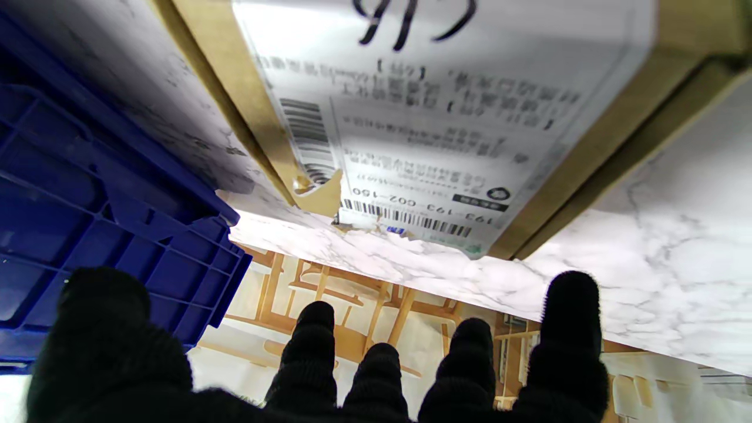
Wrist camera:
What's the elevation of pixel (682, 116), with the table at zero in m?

0.032 m

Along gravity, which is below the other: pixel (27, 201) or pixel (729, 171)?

pixel (729, 171)

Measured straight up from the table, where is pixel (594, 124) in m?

0.032 m

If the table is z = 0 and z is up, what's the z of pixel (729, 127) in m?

0.000 m

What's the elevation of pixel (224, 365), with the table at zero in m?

0.195 m

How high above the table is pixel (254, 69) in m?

0.033 m

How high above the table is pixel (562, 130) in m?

0.032 m

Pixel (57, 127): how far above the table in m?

0.040 m

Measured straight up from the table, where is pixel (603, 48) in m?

0.031 m

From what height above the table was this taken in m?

0.085 m

